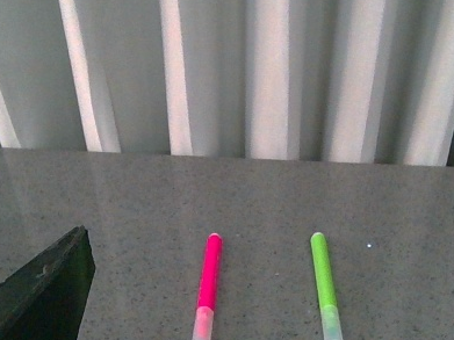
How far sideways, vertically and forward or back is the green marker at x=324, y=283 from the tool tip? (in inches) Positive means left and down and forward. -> [-2.9, +10.4, +9.1]
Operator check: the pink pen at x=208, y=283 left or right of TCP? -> left
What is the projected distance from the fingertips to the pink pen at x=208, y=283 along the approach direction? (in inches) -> 9.0
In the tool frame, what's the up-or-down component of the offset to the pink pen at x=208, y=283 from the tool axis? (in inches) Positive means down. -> +10.3
